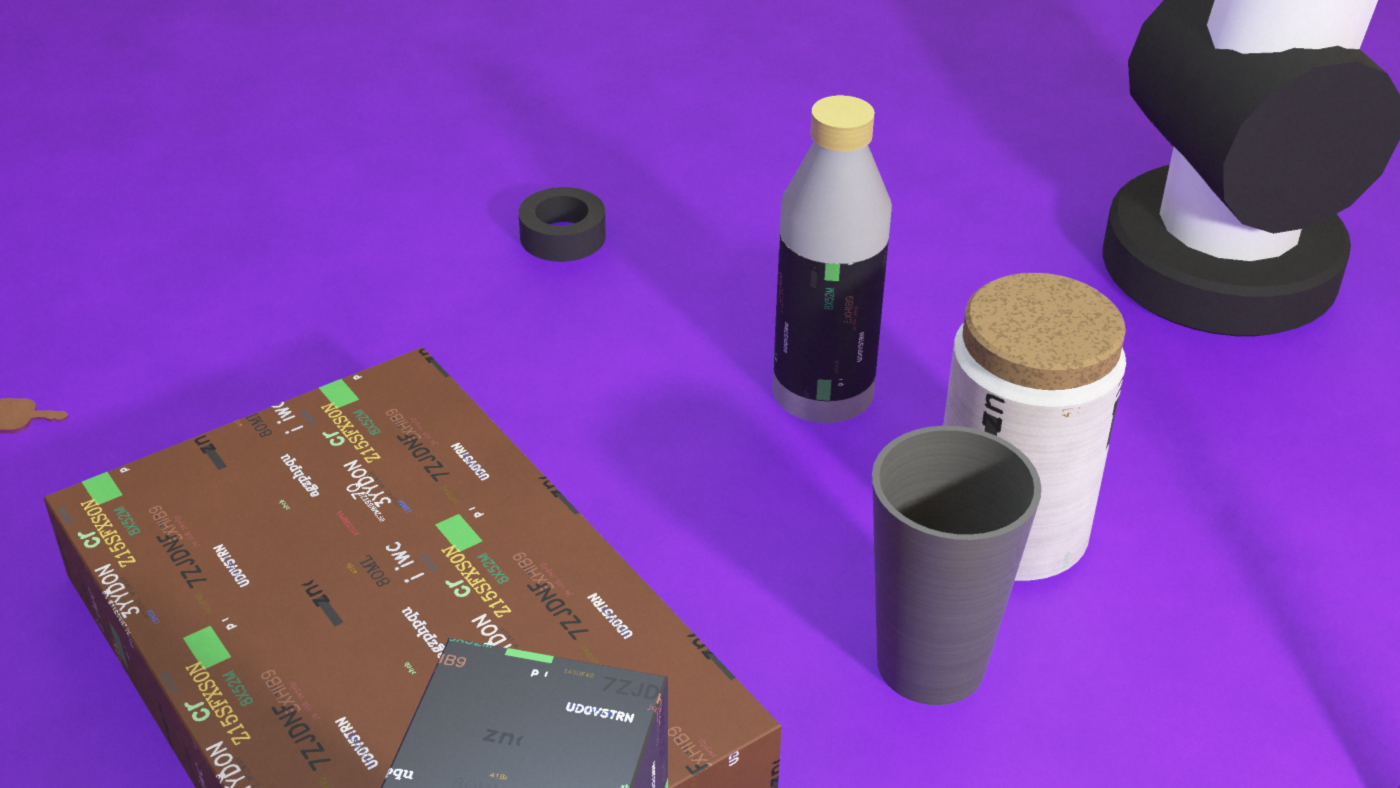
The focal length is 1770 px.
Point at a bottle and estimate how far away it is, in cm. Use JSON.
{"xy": [831, 269], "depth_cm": 87.4}
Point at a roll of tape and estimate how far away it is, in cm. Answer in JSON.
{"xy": [562, 237], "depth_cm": 103.7}
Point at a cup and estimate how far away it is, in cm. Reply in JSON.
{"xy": [942, 572], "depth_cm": 72.5}
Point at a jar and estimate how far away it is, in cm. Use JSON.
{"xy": [1043, 397], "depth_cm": 77.3}
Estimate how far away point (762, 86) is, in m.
1.210
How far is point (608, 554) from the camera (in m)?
0.786
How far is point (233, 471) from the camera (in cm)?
82.6
